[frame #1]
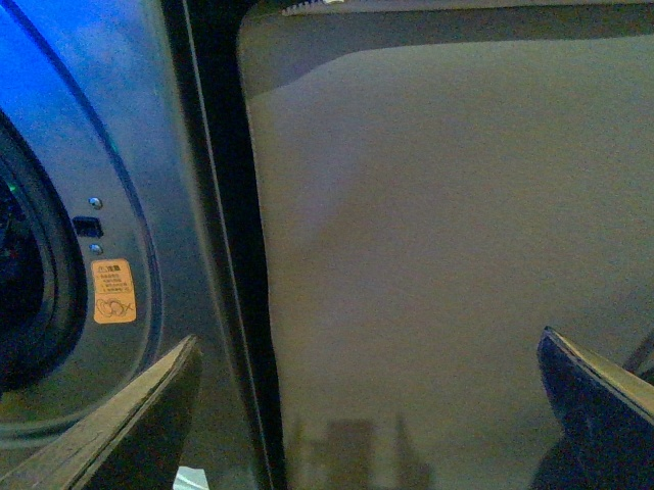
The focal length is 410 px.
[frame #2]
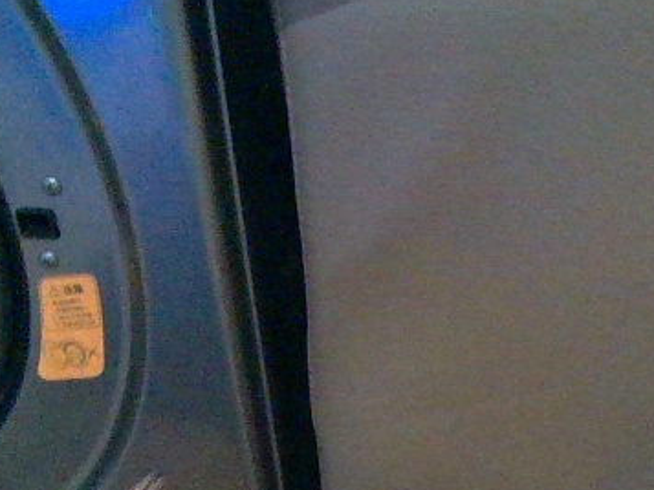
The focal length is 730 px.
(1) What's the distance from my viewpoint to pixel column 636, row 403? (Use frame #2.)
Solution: 30.2 centimeters
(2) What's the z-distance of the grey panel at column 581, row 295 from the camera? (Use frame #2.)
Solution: 28.5 centimeters
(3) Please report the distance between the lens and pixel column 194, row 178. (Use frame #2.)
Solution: 27.6 centimeters
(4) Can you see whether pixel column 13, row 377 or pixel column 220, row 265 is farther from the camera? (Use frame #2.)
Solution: pixel column 13, row 377
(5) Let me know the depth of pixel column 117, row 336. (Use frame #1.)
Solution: 35.0 centimeters
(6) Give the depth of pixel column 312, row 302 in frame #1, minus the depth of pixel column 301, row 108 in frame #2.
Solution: 5.7 centimeters
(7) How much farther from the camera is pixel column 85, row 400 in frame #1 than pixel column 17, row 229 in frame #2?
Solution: 8.9 centimeters
